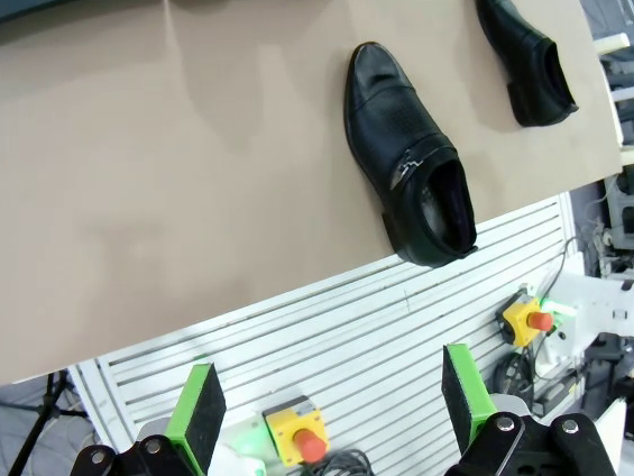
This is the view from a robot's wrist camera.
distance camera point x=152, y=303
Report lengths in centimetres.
38 centimetres
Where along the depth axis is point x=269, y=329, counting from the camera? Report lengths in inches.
23 inches
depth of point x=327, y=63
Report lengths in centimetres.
45 centimetres
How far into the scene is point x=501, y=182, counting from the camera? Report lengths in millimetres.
569 millimetres
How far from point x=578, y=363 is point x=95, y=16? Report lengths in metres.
1.18 metres
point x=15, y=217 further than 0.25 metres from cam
yes
